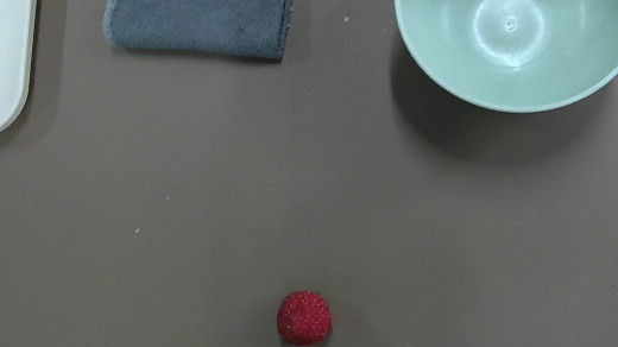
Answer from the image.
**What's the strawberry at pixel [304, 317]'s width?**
It measures about 3.0 cm.

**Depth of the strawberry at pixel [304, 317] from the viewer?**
I'd say 30.7 cm.

